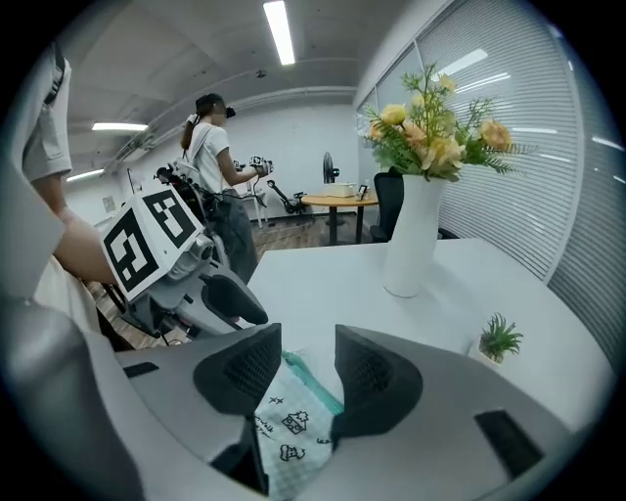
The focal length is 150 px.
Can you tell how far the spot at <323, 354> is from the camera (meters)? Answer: 0.195 metres
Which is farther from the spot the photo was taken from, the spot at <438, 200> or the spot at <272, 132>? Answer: the spot at <272, 132>
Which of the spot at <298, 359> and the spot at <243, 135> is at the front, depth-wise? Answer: the spot at <298, 359>
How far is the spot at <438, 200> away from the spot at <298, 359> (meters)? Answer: 0.324 metres
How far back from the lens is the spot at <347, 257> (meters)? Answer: 0.437 metres
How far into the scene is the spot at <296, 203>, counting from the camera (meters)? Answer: 3.056 metres
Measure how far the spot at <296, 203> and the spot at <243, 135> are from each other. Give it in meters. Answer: 1.887 metres
